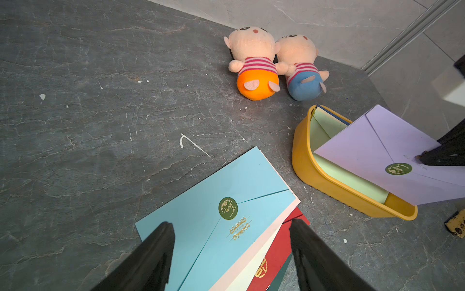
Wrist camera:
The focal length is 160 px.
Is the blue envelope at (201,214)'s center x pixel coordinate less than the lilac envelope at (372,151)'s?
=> Yes
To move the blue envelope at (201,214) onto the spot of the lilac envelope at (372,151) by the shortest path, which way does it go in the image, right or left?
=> Right
